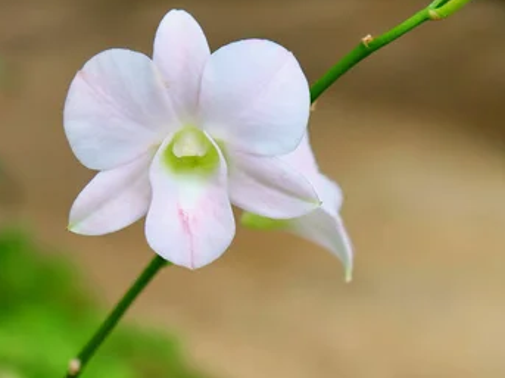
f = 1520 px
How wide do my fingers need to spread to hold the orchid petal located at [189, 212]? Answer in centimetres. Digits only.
1.8
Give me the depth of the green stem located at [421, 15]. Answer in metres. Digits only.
0.311
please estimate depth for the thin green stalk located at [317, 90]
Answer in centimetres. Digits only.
32.5
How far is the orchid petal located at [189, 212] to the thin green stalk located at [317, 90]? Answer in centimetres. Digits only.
3.8
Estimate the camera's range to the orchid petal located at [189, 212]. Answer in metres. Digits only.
0.319
